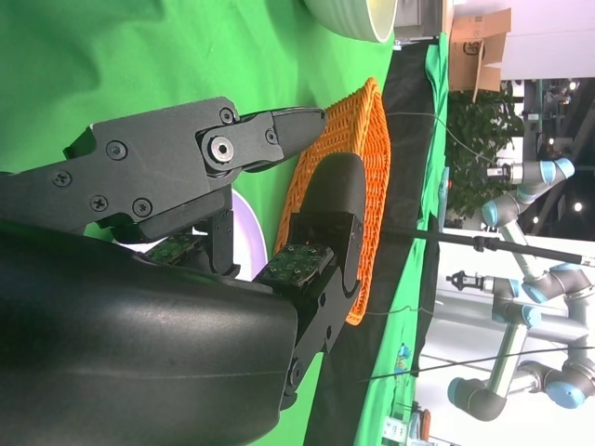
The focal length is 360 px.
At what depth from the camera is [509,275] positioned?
2014 millimetres

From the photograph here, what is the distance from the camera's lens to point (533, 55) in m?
2.479

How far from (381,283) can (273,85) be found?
0.710 m

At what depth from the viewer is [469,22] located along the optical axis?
2291 millimetres

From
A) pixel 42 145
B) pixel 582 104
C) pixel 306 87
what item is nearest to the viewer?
pixel 42 145

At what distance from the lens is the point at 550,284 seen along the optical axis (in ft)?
5.327

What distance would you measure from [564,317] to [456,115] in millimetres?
3695

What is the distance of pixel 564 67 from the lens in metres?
2.500

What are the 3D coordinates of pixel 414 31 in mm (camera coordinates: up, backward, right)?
(1199, -2248, 709)

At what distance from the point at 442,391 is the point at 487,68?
81.68 inches

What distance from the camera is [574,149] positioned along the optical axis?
5.723m

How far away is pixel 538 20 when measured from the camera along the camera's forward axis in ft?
7.486

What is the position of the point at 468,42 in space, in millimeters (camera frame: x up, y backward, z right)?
(1119, -2225, 1039)

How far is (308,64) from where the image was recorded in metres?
0.464

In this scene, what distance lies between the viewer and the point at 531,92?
590.8cm

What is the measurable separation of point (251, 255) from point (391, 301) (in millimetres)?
680

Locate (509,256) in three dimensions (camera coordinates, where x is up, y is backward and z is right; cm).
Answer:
(-19.9, -204.2, 118.3)

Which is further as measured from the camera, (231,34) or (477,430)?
(477,430)

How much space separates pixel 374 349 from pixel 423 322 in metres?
0.465

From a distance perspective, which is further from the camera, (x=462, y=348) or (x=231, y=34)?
(x=462, y=348)

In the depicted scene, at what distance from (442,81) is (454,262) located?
1.197 meters

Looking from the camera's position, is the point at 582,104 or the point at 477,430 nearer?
the point at 477,430

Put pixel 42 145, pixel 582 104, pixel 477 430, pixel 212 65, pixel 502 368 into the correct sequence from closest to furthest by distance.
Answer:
1. pixel 42 145
2. pixel 212 65
3. pixel 502 368
4. pixel 477 430
5. pixel 582 104
